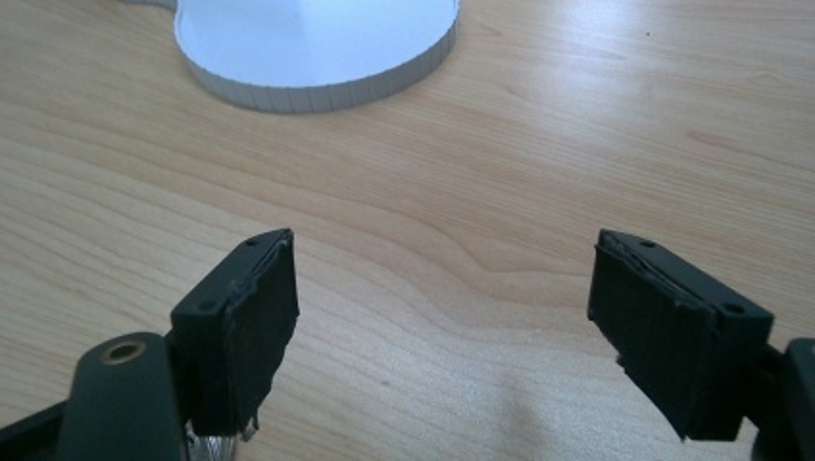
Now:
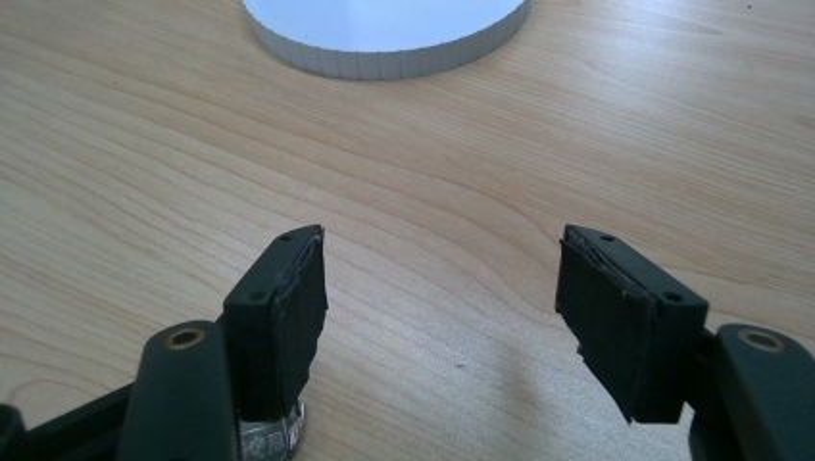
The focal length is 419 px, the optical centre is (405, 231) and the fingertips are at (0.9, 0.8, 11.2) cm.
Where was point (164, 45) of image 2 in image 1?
[99, 85]
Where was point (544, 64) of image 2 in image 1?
[468, 91]
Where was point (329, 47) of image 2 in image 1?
[260, 83]
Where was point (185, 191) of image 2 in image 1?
[118, 229]
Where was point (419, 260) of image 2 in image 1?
[348, 283]
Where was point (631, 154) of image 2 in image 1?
[546, 172]
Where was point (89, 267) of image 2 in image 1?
[14, 312]
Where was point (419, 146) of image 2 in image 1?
[349, 175]
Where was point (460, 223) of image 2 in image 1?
[386, 246]
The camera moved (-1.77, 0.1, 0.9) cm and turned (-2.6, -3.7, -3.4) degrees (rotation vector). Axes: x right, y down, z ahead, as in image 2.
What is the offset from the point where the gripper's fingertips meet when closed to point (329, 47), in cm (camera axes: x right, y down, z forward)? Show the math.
Same point in image 1: (260, 83)
Lens distortion: small
With the camera's turn undone = (260, 83) rotated by (2.6, 3.7, 3.4) degrees = (297, 57)
Shift in x = 297 − 329 = -32 px
Pixels from centre = 297 − 405 = -108 px
Depth = (focal length × move right − pixels from centre × move ahead) / shift = (419 × (-1.77) − (-108) × 0.9) / (-32) = (-741.63 − (-97.2)) / (-32) = -644.43 / (-32) = 20.1 cm
Right of the camera = (x − centre x) × depth / focal length = (329 − 405) × 20.1 / 419 = -3.6 cm
Down from the camera = (y − centre y) × depth / focal length = (47 − 231) × 20.1 / 419 = -8.8 cm
Offset = (right, down, depth) − fingertips = (-3.6, -8.8, 20.1) − (0.9, 0.8, 11.2) = (-4.5, -9.6, 8.9) cm
Between the fingers? no
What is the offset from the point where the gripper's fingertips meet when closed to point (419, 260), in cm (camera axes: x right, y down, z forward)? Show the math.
Same point in image 1: (348, 283)
Lens distortion: small
With the camera's turn undone = (348, 283) rotated by (2.6, 3.7, 3.4) degrees = (373, 261)
Shift in x = 373 − 419 = -46 px
Pixels from centre = 373 − 405 = -32 px
Depth = (focal length × move right − pixels from centre × move ahead) / shift = (419 × (-1.77) − (-32) × 0.9) / (-46) = (-741.63 − (-28.8)) / (-46) = -712.83 / (-46) = 15.5 cm
Right of the camera = (x − centre x) × depth / focal length = (419 − 405) × 15.5 / 419 = 0.5 cm
Down from the camera = (y − centre y) × depth / focal length = (260 − 231) × 15.5 / 419 = 1.1 cm
Offset = (right, down, depth) − fingertips = (0.5, 1.1, 15.5) − (0.9, 0.8, 11.2) = (-0.4, 0.3, 4.3) cm
Between the fingers? no
